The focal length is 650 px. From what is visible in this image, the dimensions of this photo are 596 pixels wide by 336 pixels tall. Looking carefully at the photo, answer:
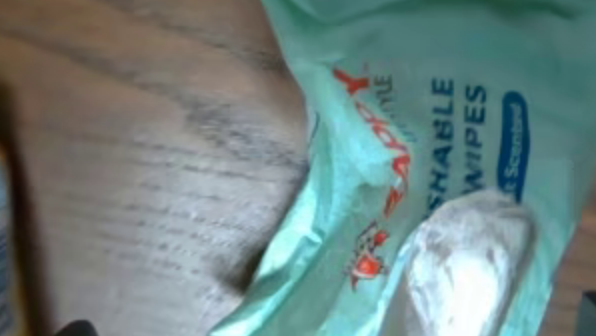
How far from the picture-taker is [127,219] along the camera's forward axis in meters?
0.159

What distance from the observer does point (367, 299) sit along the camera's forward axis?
116mm

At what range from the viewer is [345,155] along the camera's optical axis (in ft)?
0.376

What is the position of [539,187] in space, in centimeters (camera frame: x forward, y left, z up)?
(10.7, -4.0, -0.3)

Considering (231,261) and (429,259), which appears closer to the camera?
(429,259)

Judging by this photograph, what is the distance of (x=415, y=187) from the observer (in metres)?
0.106

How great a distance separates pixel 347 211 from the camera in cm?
11.9

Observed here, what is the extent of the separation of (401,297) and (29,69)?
0.098 metres

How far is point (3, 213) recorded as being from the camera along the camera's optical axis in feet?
0.501

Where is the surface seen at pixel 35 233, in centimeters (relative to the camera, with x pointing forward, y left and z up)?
(16.4, 6.5, -1.6)

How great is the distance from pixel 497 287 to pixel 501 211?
0.013 metres

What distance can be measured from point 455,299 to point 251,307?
0.048 m

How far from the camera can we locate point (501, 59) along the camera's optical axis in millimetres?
105

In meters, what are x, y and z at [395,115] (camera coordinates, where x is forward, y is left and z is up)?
(0.105, -0.016, 0.009)

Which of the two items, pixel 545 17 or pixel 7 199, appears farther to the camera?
pixel 7 199

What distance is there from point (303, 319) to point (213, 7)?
6.8 centimetres

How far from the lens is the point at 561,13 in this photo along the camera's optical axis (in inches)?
4.29

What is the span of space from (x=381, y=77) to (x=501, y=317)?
47 mm

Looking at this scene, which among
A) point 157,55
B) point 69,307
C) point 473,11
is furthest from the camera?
point 69,307

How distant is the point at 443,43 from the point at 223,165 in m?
0.065

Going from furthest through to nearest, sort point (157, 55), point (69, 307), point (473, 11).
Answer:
point (69, 307) > point (157, 55) > point (473, 11)

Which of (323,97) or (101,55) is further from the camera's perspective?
(101,55)

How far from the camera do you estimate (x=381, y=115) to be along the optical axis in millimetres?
105
